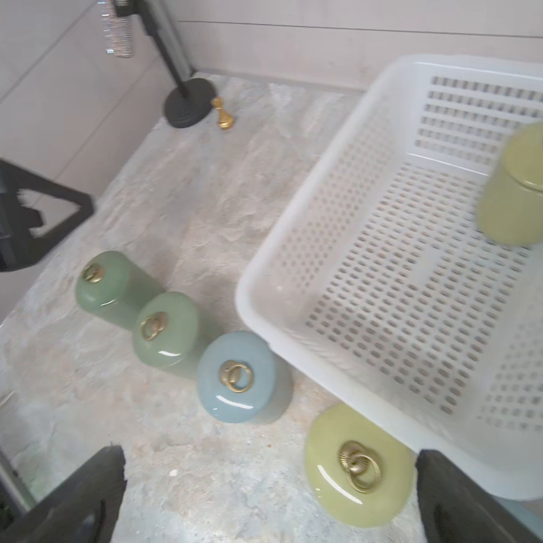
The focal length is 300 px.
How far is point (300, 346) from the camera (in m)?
0.264
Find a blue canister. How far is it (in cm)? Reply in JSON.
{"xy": [243, 378], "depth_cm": 27.8}
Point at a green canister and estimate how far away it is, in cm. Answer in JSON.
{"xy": [114, 287], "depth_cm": 37.4}
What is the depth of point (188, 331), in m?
0.323
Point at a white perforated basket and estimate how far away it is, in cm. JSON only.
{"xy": [464, 336], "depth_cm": 32.4}
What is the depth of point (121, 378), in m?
0.427
